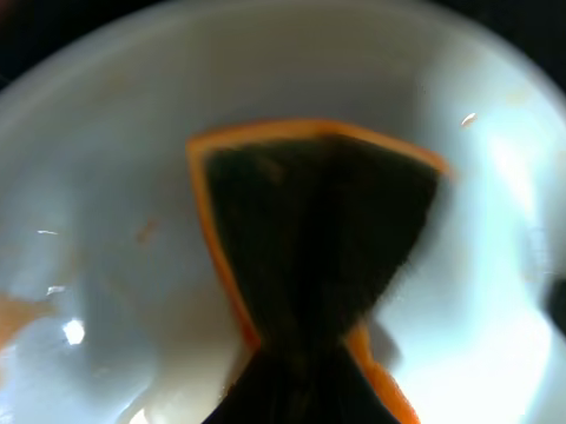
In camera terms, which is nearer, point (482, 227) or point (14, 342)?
point (14, 342)

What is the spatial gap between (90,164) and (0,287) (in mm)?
35

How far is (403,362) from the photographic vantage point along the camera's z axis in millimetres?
116

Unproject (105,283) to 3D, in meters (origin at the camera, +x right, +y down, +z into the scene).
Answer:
(-0.044, 0.018, 0.097)

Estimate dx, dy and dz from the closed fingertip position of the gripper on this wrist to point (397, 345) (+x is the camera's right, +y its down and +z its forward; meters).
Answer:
(0.031, 0.007, 0.021)

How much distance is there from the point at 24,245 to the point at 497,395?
144 mm

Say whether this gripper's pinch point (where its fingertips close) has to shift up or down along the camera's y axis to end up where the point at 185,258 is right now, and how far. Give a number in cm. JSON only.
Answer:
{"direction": "up", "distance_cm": 2.2}

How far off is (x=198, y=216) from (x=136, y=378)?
45 mm

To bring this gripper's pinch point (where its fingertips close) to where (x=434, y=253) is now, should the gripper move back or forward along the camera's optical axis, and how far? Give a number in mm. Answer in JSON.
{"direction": "forward", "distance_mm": 21}

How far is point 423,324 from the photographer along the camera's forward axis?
117 mm

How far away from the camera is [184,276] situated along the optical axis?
10.0 cm

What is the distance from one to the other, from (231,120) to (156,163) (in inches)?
0.84

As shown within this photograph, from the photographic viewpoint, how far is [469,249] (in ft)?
0.382

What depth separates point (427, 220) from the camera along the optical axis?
0.114 m

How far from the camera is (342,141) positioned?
10.2 centimetres

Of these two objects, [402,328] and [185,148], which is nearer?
[185,148]

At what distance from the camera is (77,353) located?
0.313ft

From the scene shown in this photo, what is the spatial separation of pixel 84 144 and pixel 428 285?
102mm

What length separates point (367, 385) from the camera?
0.064 metres

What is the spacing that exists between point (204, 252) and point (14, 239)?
0.140 ft

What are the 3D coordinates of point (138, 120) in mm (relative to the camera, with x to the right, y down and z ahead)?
(-34, -22, 93)

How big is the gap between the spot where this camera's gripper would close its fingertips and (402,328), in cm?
3.9

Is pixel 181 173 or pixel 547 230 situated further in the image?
pixel 547 230

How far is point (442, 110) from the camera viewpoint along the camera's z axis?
0.353 feet

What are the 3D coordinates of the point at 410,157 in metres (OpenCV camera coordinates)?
(0.037, -0.016, 0.109)
